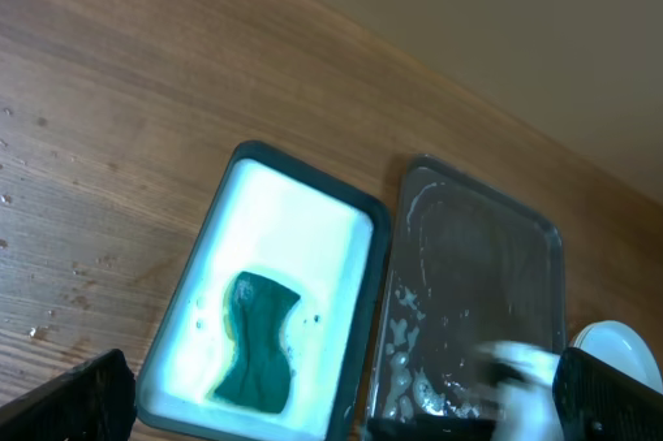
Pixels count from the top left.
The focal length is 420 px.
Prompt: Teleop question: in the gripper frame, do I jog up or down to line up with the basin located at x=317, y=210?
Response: down

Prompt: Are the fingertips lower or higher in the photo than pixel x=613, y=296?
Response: lower

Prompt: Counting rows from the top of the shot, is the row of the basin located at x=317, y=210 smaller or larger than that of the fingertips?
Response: smaller

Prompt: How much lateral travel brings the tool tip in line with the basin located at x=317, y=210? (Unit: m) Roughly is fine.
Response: 0.03 to the left

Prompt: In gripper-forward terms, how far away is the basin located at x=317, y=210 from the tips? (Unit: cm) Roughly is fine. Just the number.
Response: 35

